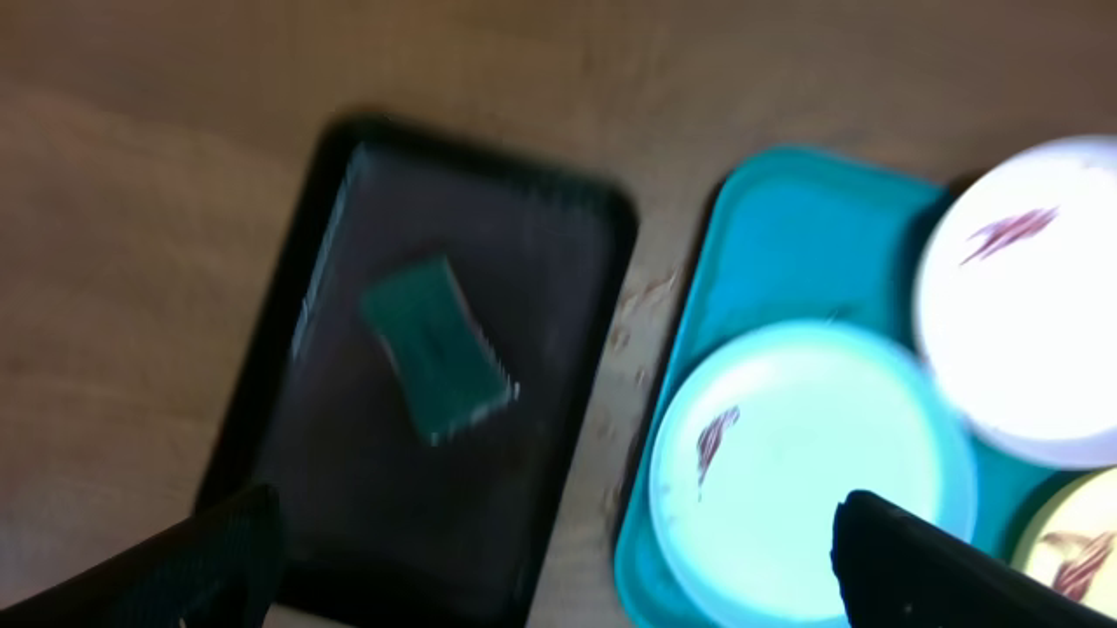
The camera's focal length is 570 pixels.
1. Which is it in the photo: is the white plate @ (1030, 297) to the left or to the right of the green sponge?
right
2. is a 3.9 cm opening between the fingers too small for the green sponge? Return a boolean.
true
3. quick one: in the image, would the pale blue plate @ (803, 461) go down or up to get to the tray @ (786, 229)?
up
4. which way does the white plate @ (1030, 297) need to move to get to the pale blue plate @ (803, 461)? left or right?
left
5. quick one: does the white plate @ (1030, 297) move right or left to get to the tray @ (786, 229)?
left
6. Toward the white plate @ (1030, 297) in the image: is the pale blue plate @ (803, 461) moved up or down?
up
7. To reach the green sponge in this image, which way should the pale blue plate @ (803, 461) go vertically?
up
